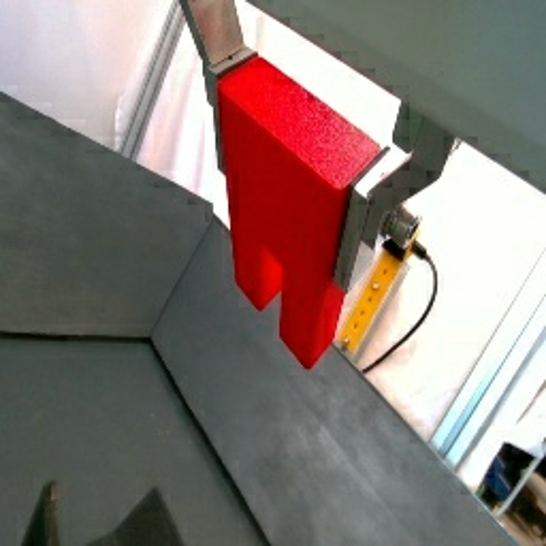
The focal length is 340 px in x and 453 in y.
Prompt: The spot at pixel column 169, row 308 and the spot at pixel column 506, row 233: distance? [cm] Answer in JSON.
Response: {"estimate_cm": 51.3}

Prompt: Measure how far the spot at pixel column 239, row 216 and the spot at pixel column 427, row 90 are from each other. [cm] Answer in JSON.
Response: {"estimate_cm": 9.6}

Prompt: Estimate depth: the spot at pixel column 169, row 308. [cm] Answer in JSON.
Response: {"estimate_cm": 53.5}

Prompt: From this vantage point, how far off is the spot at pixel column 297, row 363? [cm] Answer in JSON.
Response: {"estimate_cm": 47.6}

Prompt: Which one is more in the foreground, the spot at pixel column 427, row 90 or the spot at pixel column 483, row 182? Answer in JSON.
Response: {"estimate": "spot at pixel column 427, row 90"}

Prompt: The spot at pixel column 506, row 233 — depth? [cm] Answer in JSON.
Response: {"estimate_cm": 47.8}

